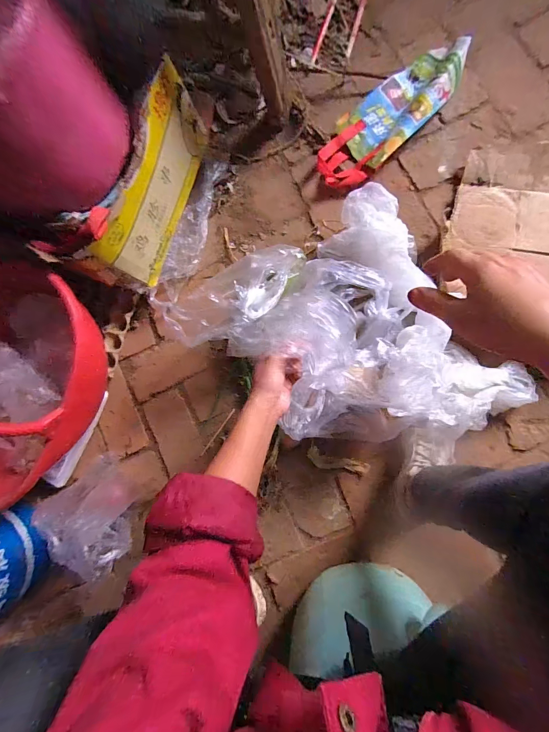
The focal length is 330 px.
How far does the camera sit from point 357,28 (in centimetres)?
81.7

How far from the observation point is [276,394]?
46.0cm

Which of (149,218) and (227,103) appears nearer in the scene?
(149,218)

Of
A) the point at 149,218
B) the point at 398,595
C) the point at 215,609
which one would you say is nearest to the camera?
the point at 215,609

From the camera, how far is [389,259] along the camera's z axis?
658 mm

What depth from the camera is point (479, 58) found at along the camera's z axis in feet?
2.562

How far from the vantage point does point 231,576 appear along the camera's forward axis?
332 mm

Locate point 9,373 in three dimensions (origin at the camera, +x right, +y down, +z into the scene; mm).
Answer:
(-578, 17, 711)

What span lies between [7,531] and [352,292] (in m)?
0.961

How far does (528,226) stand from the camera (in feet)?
2.329

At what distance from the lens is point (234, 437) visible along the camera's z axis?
43.0 centimetres

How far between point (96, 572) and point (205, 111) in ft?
3.481

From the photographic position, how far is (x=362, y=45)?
810mm

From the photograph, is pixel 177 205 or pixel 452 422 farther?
pixel 177 205

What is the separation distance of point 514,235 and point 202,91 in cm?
81.8

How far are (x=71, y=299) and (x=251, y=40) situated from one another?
70.2 centimetres

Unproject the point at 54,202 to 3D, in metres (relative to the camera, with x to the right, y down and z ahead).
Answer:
(-0.384, -0.284, 0.568)

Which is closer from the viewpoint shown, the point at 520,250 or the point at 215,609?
the point at 215,609

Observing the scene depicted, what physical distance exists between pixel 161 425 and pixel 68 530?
12.16 inches

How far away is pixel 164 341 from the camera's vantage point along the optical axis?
0.829m

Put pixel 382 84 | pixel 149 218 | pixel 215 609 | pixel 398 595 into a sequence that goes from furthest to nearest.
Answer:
pixel 382 84 > pixel 149 218 > pixel 398 595 > pixel 215 609

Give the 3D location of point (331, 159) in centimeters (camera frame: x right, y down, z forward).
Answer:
(13.6, -48.9, 77.2)

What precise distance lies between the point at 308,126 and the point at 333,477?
2.780 feet
